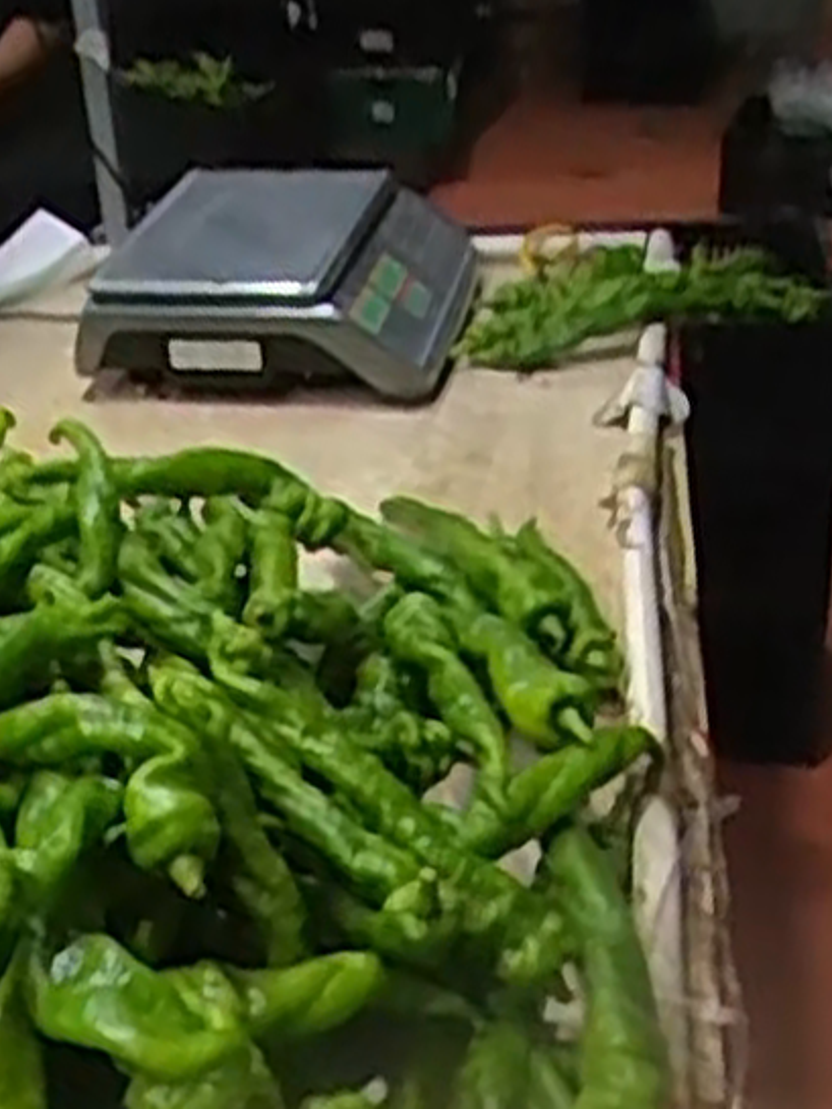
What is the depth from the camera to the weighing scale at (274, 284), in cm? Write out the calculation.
Opposite edges: (102, 264), (476, 294)
True size across the view ~ 37.2 cm
Size in the image = sqrt((476 - 102)**2 + (294 - 264)**2) = 375 px
Focal length ~ 1580 px
Distance from the camera = focal length * true size / size in the image = 1580 * 37.2 / 375 = 156.7 cm
